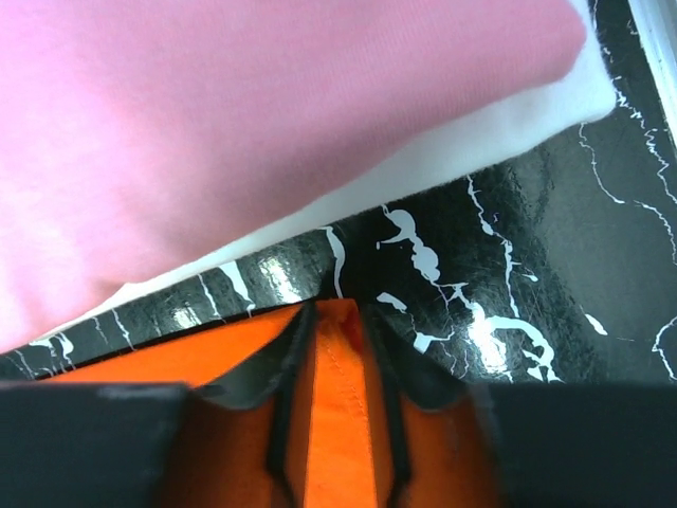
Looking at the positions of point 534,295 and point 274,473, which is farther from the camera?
point 534,295

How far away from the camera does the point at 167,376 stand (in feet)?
0.587

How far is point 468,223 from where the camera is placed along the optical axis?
0.448 feet

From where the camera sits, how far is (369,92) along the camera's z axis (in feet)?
0.216

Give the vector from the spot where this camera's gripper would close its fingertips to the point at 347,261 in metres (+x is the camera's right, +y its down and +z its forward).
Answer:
(0.003, -0.018, 0.000)

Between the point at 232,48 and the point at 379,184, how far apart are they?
0.143ft

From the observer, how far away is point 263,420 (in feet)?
0.180

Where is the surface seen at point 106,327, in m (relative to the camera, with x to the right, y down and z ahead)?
(-0.105, 0.031, 0.183)

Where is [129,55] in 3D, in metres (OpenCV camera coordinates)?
(-0.032, -0.031, 0.062)

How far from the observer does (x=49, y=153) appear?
0.069 meters

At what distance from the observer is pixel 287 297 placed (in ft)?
0.523

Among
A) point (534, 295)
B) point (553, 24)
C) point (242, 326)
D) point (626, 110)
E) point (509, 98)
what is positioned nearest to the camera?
point (553, 24)

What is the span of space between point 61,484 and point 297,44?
0.201 feet

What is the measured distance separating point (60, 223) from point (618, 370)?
0.170m

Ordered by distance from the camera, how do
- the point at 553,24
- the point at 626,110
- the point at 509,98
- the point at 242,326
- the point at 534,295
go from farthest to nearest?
the point at 242,326 > the point at 534,295 > the point at 626,110 > the point at 509,98 > the point at 553,24

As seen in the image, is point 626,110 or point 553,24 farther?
point 626,110

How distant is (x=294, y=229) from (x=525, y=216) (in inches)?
2.98

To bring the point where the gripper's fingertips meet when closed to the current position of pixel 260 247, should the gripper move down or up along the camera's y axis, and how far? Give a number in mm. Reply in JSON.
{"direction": "up", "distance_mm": 22}

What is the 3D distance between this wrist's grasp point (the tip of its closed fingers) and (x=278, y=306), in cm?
2.6

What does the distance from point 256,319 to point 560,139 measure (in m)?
0.123

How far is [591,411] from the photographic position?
0.033 meters

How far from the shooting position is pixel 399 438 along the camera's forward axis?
0.060 meters

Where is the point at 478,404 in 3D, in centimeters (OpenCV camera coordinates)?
(1.2, 1.3, 3.6)

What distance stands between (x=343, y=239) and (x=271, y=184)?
0.078m

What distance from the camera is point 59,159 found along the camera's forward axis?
0.069 meters

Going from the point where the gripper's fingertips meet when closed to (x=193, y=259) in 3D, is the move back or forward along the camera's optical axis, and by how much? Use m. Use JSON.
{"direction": "back", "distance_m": 0.061}

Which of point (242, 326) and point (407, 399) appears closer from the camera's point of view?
point (407, 399)
